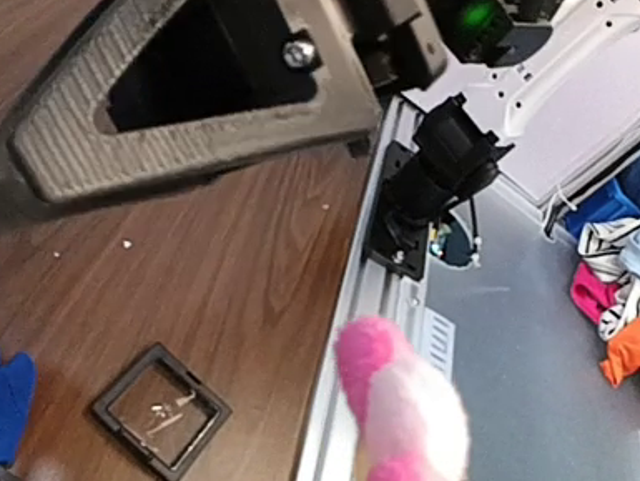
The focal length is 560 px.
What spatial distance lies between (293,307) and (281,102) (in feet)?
1.146

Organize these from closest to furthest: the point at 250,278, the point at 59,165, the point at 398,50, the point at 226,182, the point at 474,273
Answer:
1. the point at 59,165
2. the point at 398,50
3. the point at 250,278
4. the point at 226,182
5. the point at 474,273

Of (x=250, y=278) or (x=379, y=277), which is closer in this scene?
(x=250, y=278)

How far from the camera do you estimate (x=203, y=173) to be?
0.370ft

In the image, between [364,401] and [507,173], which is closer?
[364,401]

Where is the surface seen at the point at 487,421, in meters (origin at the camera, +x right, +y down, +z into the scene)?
(0.158, 0.174, 0.501)

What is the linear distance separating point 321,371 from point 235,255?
0.119m

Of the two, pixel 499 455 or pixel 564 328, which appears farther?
pixel 564 328

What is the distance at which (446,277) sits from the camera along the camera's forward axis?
601mm

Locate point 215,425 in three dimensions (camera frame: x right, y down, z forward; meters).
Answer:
(-0.073, 0.122, 0.361)

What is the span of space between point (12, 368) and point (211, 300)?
0.177m

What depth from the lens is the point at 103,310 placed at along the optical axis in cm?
37.4

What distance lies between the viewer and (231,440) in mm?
369

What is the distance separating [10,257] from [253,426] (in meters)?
0.209

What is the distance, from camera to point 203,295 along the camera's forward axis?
1.405 feet

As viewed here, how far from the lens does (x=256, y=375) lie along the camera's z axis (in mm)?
410

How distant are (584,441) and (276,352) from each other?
38.0 cm

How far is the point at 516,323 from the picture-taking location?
0.620m

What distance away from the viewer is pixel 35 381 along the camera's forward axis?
319mm

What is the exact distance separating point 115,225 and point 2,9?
11.01 inches

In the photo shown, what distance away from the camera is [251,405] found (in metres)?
0.393

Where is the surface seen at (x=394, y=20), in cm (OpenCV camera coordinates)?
(1.7, -5.3, 12.9)

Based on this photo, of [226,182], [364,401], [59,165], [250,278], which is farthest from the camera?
[226,182]
